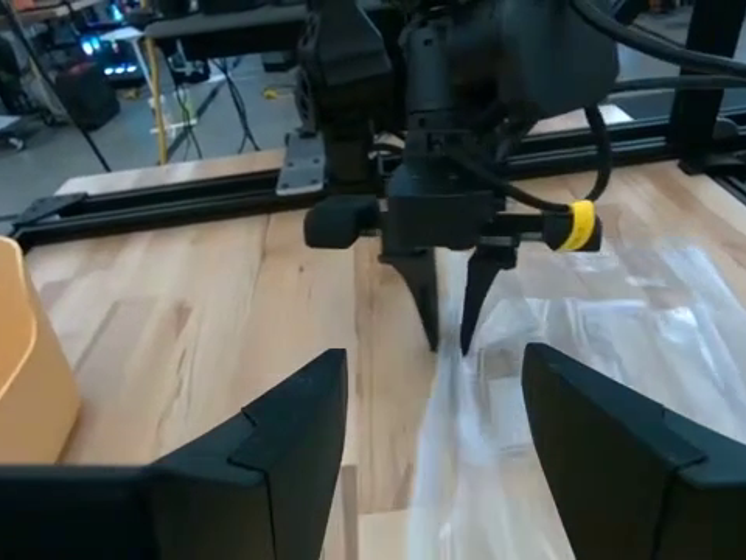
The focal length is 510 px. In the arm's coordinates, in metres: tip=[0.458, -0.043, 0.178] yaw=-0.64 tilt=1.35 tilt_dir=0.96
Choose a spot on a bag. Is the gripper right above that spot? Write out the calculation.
Bag: at (637, 358)
Going straight down, the gripper lands: below the image
Gap right in the image ~ 0.133 m
Gap up in the image ~ 0.169 m
Image right, in the arm's axes = (cos(yaw), sin(yaw)) = (cos(-0.64), sin(-0.64)) = (0.802, -0.597)
Image up, in the arm's axes = (-sin(yaw), cos(yaw)) = (0.597, 0.802)
Move = gap right * image right + gap up * image up = 0.133 * (0.802, -0.597) + 0.169 * (0.597, 0.802) = (0.208, 0.056) m
Goal = tip + move = (0.458, -0.043) + (0.208, 0.056) = (0.666, 0.013) m
Length of the move = sqrt(0.208**2 + 0.056**2) = 0.215 m
Lined up (within 0.02 m)? 0.215 >= 0.02, so no
